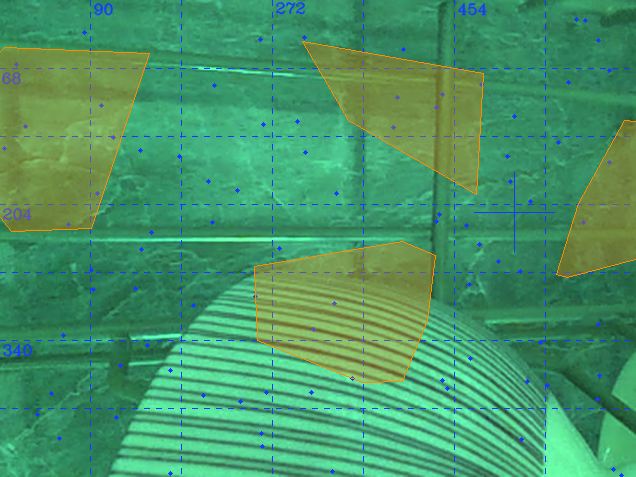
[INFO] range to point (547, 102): 9.1 inches
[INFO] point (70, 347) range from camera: 7.8 inches
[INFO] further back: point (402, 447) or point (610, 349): point (610, 349)
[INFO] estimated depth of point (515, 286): 9.1 inches
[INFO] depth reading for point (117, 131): 7.9 inches
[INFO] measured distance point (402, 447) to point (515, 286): 6.6 inches
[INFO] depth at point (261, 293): 3.6 inches
